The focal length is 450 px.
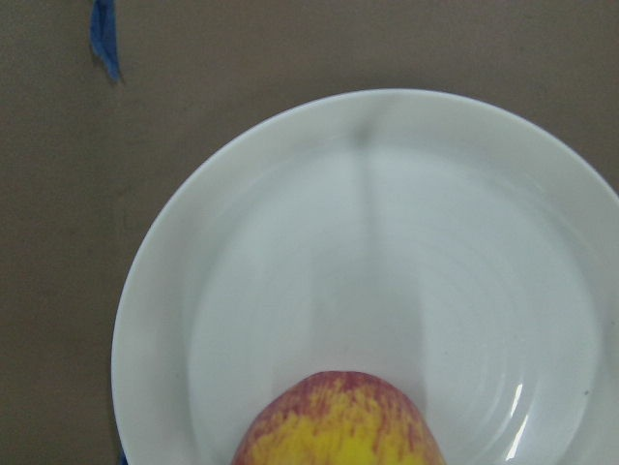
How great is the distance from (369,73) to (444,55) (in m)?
0.027

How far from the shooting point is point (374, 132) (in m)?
0.152

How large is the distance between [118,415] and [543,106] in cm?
18.2

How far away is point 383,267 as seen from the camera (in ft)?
0.524

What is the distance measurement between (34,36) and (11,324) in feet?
0.350

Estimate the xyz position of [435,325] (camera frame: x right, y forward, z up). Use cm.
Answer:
(4.5, 16.0, -3.3)

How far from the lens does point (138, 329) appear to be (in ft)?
0.492

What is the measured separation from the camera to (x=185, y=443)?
0.158m

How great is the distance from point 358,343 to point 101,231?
10.3 centimetres

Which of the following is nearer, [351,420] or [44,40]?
[351,420]

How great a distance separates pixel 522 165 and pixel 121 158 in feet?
0.464

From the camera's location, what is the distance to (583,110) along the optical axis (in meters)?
0.162

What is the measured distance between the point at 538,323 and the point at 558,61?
94mm

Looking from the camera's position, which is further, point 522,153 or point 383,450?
point 522,153

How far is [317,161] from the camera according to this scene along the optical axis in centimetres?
15.5

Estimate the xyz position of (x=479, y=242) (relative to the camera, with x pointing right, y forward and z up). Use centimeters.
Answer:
(6.0, 15.9, -0.3)

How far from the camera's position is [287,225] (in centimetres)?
15.8

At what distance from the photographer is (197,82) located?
0.163 meters

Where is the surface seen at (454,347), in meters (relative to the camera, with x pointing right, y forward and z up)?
(0.052, 0.160, -0.040)

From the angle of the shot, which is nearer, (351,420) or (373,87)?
(351,420)

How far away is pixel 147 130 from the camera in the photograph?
0.164 metres
